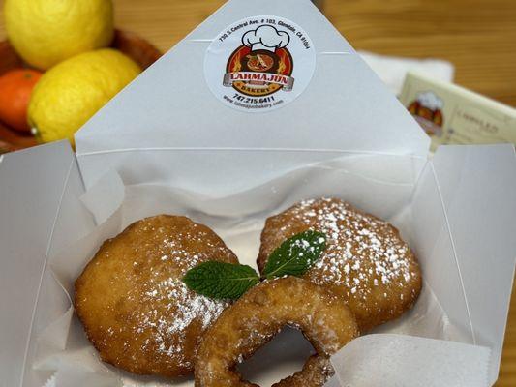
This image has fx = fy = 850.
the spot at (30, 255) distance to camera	0.382m
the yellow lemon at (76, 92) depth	0.446m
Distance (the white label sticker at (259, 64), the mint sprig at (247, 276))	0.101m
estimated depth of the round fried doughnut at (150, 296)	0.398m
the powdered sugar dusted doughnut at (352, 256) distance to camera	0.420m
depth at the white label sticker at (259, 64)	0.406m
